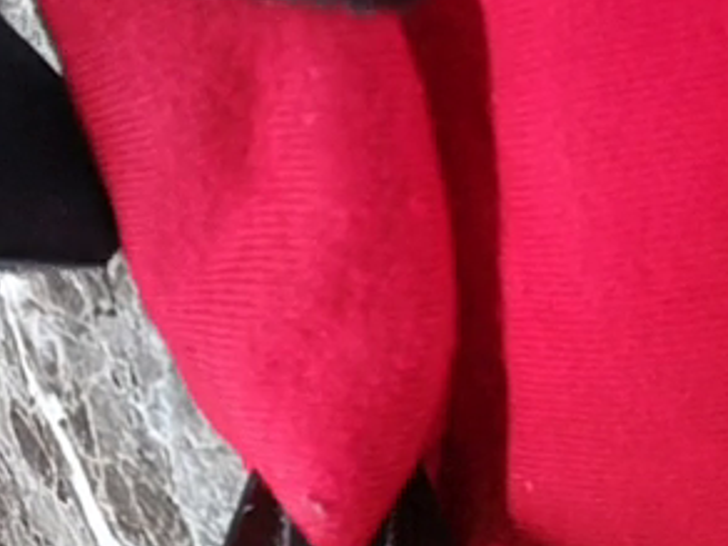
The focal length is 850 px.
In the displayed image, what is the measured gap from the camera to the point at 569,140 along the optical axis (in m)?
0.070

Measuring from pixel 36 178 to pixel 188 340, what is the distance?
2.0cm

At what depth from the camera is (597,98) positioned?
68 mm

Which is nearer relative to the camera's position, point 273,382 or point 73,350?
point 273,382

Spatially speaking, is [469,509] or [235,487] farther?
[235,487]

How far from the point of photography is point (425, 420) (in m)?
0.076

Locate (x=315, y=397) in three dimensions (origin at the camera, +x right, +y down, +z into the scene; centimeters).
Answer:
(-0.4, 1.1, 7.2)

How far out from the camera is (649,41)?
2.55 inches

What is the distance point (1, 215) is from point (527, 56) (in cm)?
4.8

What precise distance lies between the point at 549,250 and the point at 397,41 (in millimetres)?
22

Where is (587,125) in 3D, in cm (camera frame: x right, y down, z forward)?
(1.9, -1.2, 6.9)

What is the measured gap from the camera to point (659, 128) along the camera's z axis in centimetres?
6.6

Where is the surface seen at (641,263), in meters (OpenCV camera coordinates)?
(0.023, -0.001, 0.069)

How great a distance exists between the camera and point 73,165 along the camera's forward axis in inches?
2.95

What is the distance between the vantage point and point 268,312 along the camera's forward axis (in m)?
0.072

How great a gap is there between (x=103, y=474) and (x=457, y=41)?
0.094 m

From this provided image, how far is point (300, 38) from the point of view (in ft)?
0.224

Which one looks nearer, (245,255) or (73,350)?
(245,255)

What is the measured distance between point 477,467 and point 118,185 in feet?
0.143

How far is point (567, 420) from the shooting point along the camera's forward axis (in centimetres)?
7.6
